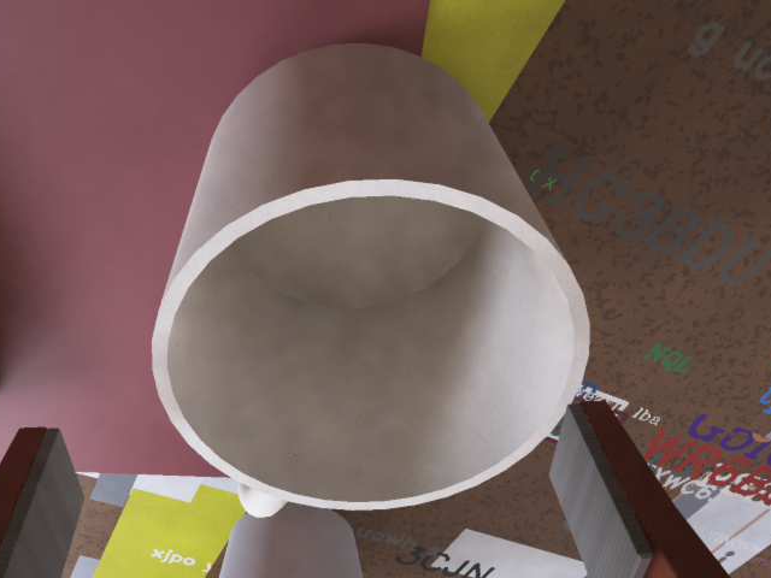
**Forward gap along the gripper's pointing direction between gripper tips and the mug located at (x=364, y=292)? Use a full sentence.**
The gripper's remaining advance to be level with the mug located at (x=364, y=292) is 0.089 m.

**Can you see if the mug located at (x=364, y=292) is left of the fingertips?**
No.

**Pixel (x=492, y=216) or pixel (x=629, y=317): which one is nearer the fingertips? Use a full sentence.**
The fingertips lie closer to one of pixel (x=492, y=216) and pixel (x=629, y=317): pixel (x=492, y=216).

